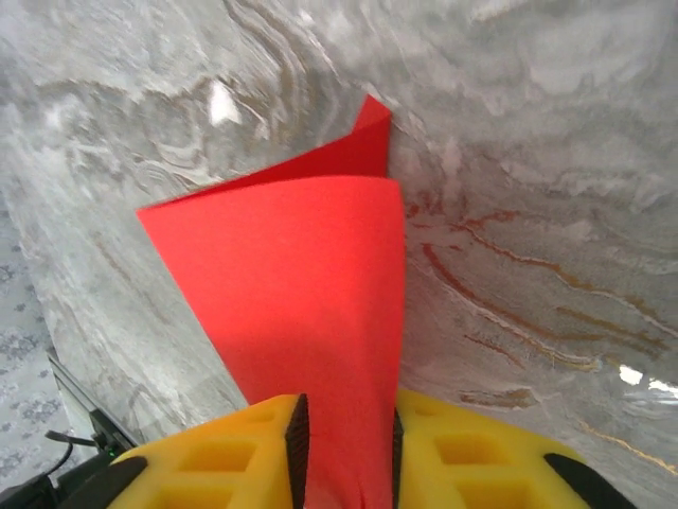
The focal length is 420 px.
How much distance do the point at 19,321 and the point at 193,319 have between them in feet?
1.80

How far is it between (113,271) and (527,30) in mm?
324

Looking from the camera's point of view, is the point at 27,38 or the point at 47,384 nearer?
the point at 27,38

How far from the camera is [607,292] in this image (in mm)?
94

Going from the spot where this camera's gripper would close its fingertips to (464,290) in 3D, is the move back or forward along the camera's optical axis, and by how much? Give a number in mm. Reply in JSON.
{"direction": "forward", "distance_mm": 26}

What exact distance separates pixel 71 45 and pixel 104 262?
158mm

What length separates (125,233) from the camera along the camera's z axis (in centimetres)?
28.3

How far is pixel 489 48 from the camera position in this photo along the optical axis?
9.6cm

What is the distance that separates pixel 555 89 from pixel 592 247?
36 millimetres

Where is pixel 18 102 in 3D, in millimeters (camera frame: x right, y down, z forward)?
(-286, -135, 363)

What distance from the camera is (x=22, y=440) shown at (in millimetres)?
647

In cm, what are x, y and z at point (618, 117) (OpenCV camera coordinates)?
(5.7, -2.8, 8.4)

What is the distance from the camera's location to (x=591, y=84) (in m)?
0.09

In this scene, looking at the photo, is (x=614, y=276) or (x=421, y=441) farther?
(x=614, y=276)

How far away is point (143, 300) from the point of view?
0.973 feet

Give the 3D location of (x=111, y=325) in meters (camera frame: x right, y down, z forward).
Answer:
(-0.204, 0.063, 0.367)

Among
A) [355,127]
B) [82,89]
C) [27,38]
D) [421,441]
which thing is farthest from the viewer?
[27,38]

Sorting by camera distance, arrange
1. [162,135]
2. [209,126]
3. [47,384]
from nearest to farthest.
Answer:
1. [209,126]
2. [162,135]
3. [47,384]

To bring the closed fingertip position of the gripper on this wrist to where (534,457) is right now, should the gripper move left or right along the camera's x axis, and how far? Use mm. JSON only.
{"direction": "right", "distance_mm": 28}

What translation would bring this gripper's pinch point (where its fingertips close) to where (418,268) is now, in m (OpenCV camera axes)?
(0.023, -0.031, 0.035)

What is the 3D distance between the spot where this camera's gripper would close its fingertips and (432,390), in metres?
0.06

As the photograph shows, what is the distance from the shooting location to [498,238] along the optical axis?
4.25 inches

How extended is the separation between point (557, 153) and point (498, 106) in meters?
0.02

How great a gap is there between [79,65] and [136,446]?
38.1cm

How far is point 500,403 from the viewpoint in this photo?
0.399ft

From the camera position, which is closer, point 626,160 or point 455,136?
point 626,160

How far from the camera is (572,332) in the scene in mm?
102
